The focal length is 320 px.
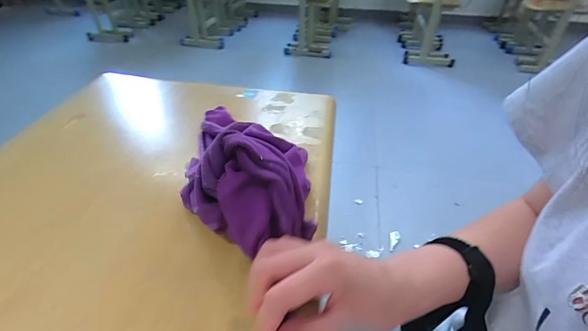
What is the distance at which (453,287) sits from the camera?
25.1 cm

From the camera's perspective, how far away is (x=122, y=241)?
0.296m

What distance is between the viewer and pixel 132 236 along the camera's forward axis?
302 mm

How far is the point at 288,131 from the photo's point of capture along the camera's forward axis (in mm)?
440

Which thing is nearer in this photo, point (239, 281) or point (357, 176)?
point (239, 281)

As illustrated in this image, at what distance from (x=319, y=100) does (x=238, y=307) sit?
348 mm

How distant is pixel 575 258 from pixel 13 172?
48.5cm

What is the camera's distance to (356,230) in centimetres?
140.7

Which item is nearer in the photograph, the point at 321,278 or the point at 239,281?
the point at 321,278

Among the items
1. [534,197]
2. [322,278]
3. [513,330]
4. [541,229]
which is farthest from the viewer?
[534,197]

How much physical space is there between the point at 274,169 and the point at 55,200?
0.226m

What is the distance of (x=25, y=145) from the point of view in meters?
0.347

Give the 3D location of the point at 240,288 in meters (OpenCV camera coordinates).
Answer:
(-0.044, 0.100, 0.261)

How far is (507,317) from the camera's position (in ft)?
0.953

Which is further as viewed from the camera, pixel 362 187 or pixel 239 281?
pixel 362 187

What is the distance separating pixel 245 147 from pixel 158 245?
122 mm

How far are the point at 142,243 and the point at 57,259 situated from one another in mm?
67

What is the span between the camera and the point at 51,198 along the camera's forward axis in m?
0.317

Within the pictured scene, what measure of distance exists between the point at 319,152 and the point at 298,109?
0.108 m

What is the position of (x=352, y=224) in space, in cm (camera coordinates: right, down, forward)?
(26.0, 26.0, 141.9)

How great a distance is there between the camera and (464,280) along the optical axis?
0.256 metres

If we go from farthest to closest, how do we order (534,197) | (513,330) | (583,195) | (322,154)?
(322,154) → (534,197) → (513,330) → (583,195)

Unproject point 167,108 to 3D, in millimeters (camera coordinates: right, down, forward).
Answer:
(-219, -98, 556)
